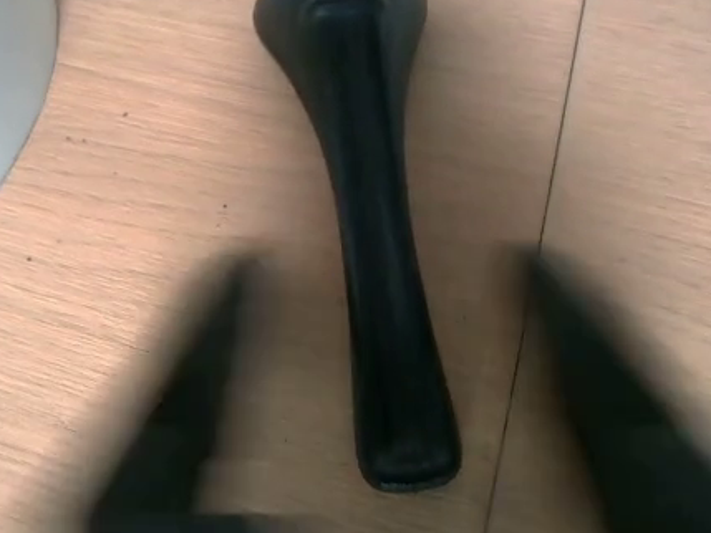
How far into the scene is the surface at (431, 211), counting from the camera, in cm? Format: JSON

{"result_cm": 14.9}

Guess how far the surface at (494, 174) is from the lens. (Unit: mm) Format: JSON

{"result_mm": 150}

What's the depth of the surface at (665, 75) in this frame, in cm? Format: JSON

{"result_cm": 15.2}

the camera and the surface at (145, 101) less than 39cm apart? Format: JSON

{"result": true}

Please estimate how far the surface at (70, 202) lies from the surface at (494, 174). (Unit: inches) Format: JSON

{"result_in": 4.8}

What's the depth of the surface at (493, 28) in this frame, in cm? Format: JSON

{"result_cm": 15.9}

